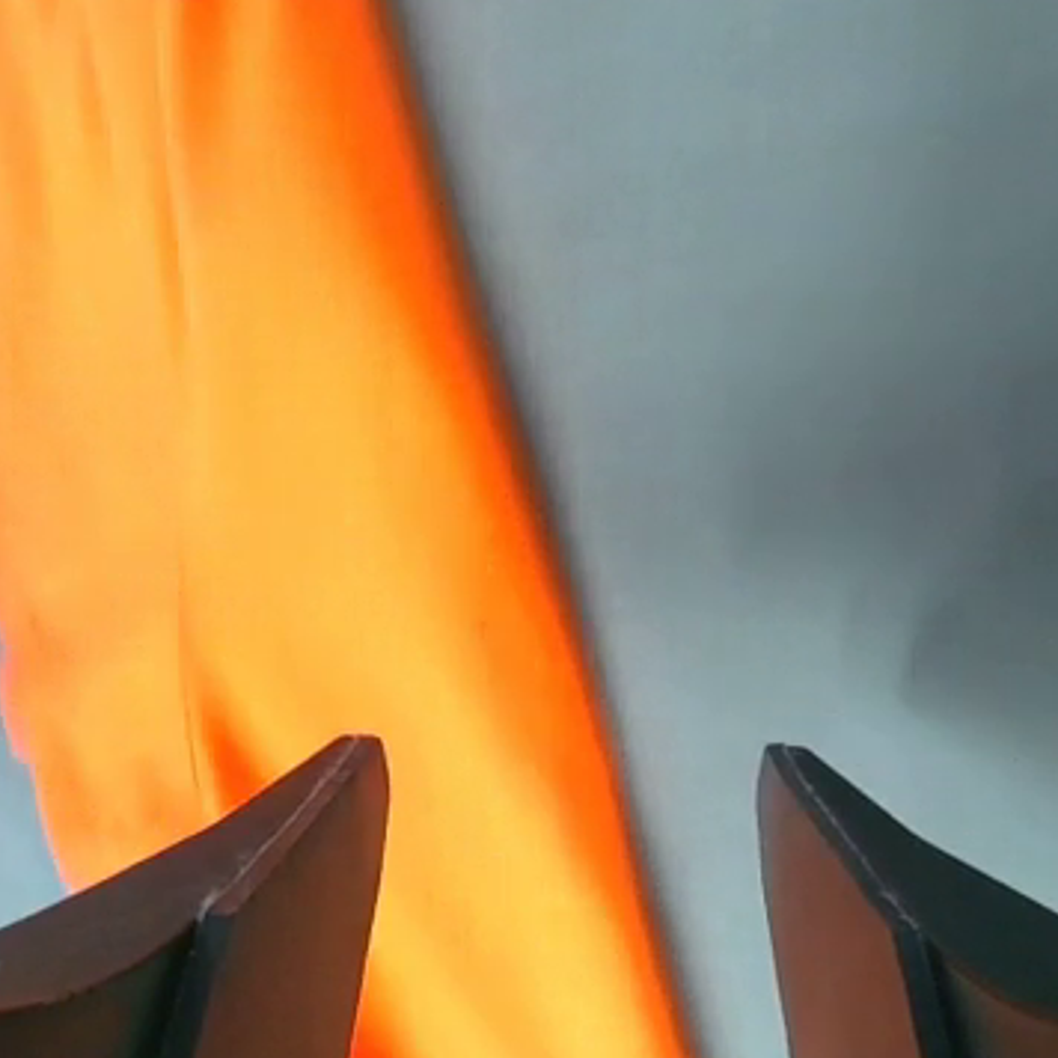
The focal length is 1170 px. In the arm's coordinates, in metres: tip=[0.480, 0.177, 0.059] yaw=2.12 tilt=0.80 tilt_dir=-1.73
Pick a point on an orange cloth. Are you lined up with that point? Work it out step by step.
Orange cloth: pixel (117, 203)
Where the gripper would land, going straight down: (722, 665)
Error right in the image ≈ -0.132 m
Error up in the image ≈ 0.063 m
Image right, in the arm's axes = (cos(yaw), sin(yaw)) = (cos(2.12), sin(2.12)) = (-0.522, 0.853)
Image up, in the arm's axes = (-sin(yaw), cos(yaw)) = (-0.853, -0.522)
Move = error right × image right + error up × image up = -0.132 × (-0.522, 0.853) + 0.063 × (-0.853, -0.522) = (0.015, -0.145) m
Goal = tip + move = (0.480, 0.177) + (0.015, -0.145) = (0.495, 0.032) m
Length of the move = √(0.015² + (-0.145)²) = 0.146 m
Lined up (within 0.02 m)? 0.146 ≥ 0.02, so no
